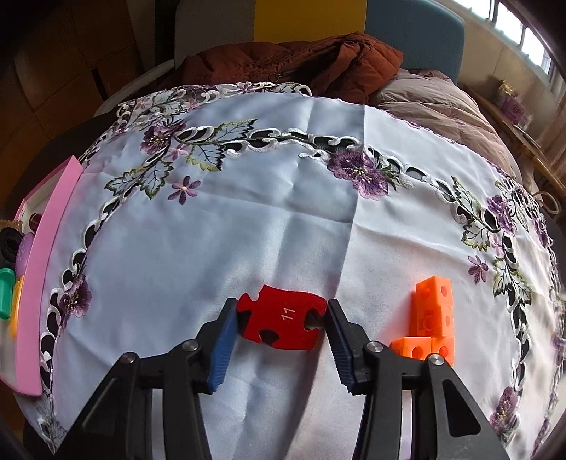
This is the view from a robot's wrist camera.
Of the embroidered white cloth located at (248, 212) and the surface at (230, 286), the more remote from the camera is the embroidered white cloth located at (248, 212).
